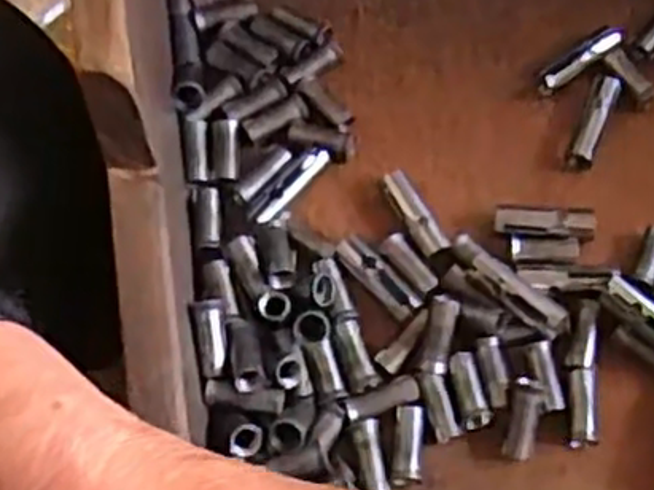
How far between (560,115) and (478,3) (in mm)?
79

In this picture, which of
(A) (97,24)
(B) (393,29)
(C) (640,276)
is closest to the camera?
(A) (97,24)

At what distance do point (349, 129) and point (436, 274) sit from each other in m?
0.072

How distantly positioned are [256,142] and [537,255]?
11.6 centimetres

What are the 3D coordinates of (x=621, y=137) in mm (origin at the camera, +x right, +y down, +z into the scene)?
(116, -42, 388)

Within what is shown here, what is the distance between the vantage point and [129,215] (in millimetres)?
333

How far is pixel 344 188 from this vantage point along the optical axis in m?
0.390

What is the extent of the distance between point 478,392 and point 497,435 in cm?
1.6

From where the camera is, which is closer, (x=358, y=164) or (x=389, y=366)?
(x=389, y=366)

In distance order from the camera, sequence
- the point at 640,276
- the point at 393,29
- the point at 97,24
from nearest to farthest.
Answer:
the point at 97,24 < the point at 640,276 < the point at 393,29

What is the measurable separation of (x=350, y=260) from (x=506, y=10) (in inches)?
5.76

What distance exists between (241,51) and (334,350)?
0.133 meters

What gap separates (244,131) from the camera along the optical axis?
1.290 ft

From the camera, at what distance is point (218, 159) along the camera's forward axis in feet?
1.279

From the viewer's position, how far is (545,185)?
0.377 m

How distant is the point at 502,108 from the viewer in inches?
15.82

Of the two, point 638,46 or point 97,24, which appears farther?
point 638,46

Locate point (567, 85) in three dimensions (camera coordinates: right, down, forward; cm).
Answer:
(9.6, -6.4, 39.6)

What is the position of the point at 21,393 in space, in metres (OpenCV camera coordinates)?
(-0.067, 0.033, 0.235)

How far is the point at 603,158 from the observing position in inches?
15.11

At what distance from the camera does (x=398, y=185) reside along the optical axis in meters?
0.374

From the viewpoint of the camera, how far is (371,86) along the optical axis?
0.415m

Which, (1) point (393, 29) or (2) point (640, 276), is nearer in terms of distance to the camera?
(2) point (640, 276)
